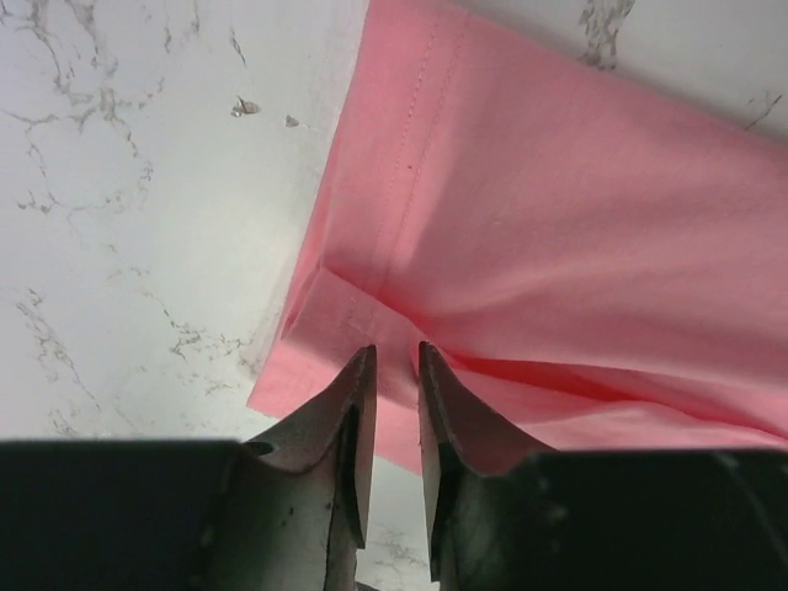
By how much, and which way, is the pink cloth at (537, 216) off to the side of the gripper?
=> 4.1 cm to the right
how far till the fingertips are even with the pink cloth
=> 2.7 cm
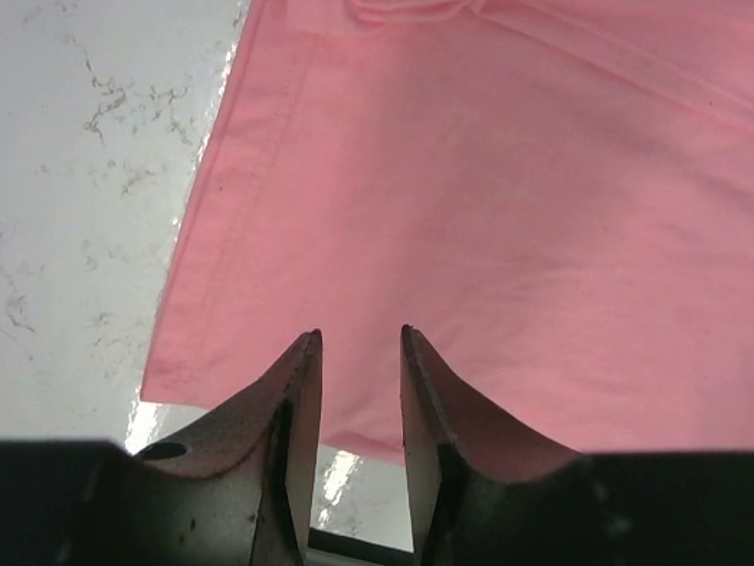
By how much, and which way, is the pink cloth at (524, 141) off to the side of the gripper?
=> 7.3 cm to the right
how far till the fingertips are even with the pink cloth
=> 12.3 cm
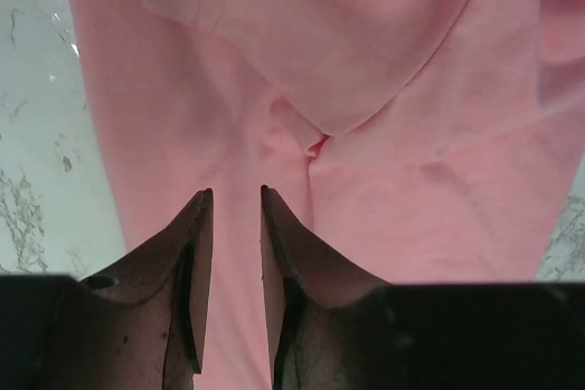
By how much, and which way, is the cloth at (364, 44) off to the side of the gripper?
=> 4.3 cm to the right
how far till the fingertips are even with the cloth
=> 3.8 cm
